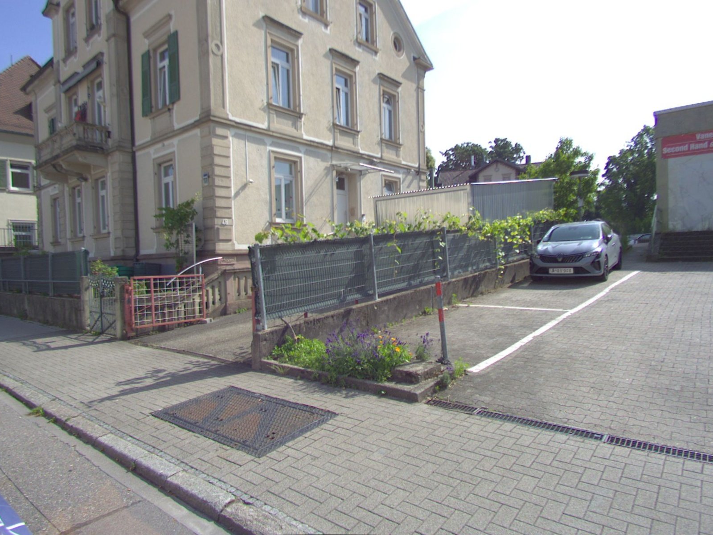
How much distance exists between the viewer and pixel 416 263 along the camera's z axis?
343 inches

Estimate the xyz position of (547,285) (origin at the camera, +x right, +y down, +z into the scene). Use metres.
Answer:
(4.42, 0.41, 10.62)

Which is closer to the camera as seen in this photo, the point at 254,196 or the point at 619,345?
the point at 619,345

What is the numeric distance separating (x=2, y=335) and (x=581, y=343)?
11475mm

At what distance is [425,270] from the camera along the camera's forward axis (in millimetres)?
9026

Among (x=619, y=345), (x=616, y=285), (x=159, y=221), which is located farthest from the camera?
(x=159, y=221)

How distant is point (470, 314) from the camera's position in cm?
803

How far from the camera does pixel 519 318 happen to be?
24.5 feet

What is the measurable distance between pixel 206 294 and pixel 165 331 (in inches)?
50.2

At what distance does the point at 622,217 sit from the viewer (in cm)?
7003

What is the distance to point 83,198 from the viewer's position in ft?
55.3

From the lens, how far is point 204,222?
1238cm

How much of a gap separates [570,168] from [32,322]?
18.0m

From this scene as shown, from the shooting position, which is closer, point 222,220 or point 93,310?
point 93,310

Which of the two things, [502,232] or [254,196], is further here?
[254,196]

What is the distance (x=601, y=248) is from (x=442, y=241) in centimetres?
420

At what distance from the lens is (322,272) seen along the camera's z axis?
6.74m

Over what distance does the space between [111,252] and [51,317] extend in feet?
16.1

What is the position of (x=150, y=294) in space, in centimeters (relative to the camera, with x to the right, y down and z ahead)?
(-506, 66, 1065)

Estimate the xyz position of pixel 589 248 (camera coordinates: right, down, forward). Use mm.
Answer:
(5482, -440, 10830)

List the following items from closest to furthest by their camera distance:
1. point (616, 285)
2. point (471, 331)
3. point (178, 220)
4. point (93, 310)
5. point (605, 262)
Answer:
point (471, 331) → point (93, 310) → point (616, 285) → point (605, 262) → point (178, 220)

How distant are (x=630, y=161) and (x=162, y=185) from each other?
7346cm

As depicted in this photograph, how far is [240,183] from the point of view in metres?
12.8
